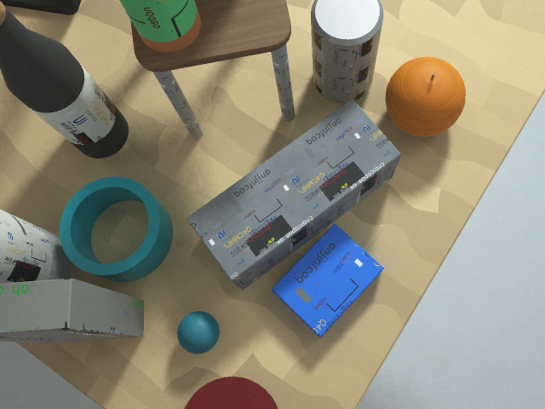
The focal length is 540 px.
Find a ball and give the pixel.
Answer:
[198, 332]

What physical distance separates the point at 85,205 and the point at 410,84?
340mm

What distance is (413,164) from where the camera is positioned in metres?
0.568

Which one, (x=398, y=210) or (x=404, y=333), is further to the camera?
(x=404, y=333)

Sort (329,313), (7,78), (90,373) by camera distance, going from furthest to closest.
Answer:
(90,373)
(329,313)
(7,78)

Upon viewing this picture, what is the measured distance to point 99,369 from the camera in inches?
21.30

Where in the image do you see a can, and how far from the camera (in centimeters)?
(345,47), 48.2 centimeters

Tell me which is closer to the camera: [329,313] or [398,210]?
[329,313]

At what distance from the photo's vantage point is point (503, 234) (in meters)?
1.299

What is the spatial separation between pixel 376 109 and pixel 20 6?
1.432 ft

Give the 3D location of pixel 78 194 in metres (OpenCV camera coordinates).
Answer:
(-0.188, -0.010, 0.541)

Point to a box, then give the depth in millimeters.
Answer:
(41, 313), 393 millimeters

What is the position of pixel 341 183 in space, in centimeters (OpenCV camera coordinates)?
(6.4, -1.9, 49.5)

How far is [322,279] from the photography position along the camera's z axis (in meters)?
0.517

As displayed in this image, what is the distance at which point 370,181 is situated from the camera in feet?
1.673

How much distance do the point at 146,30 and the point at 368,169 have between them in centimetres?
22.4

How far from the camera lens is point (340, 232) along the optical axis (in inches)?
20.79

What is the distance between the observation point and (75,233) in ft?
1.776

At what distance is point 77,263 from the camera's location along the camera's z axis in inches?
20.54

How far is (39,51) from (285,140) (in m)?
0.252
